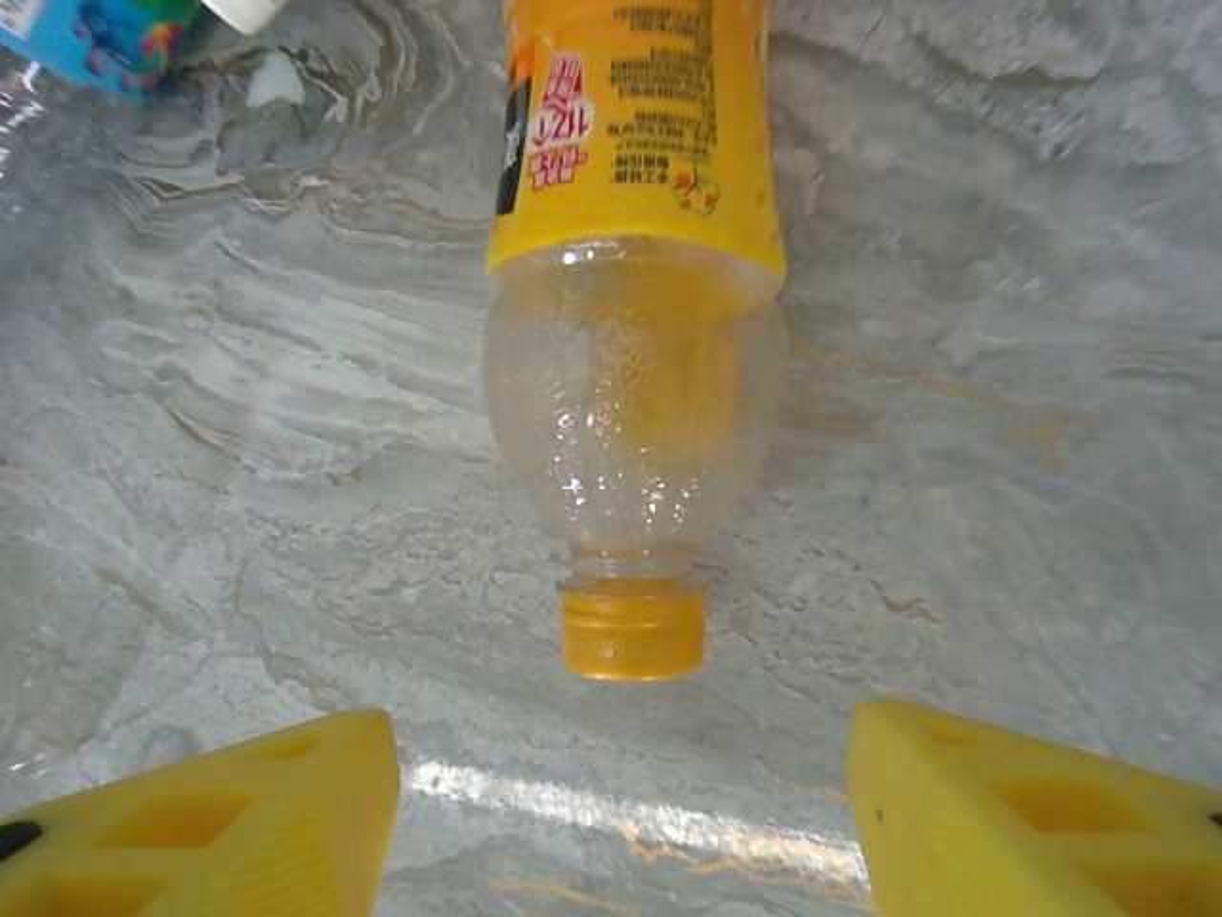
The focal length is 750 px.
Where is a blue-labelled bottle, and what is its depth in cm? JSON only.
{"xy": [96, 29], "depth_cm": 20.0}
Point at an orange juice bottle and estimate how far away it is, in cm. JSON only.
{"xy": [631, 363], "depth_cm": 13.4}
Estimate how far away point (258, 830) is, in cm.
6.3
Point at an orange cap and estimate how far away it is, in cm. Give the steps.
Position in the image: (632, 633)
Endpoints: (562, 629), (703, 629)
Apparent size = 703 - 562 = 141 px
Actual size ~ 2.8 cm
Depth = focal length * actual size / apparent size = 750 * 2.8 / 141 = 14.9 cm
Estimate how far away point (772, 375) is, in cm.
14.9
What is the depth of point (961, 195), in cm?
17.1
